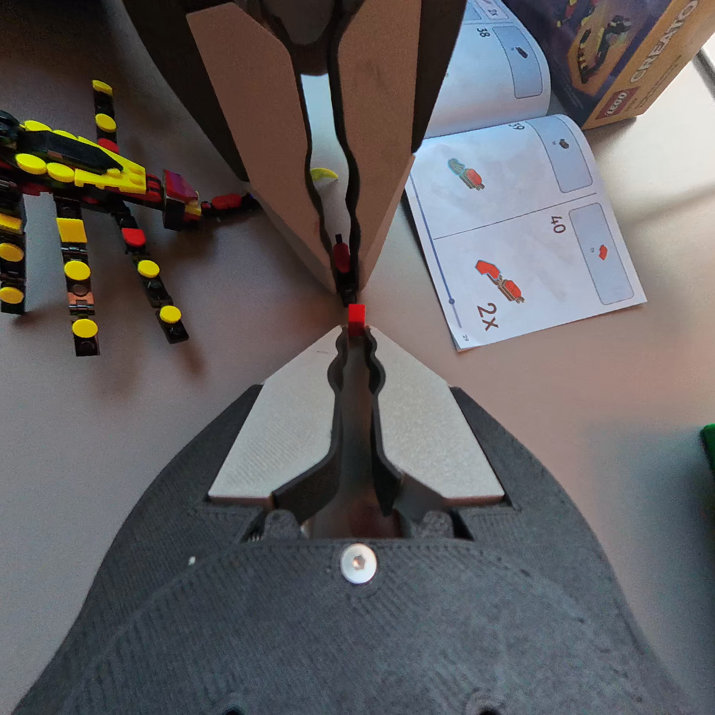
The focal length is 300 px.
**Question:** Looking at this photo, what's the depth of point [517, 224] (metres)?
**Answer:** ~0.165 m

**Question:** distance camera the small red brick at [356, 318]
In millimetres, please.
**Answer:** ~142 mm

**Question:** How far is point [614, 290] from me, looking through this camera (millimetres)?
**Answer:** ~158 mm

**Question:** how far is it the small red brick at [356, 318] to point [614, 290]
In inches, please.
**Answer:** ~5.4 in

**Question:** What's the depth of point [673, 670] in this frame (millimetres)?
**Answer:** ~121 mm

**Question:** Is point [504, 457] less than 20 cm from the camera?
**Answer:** Yep

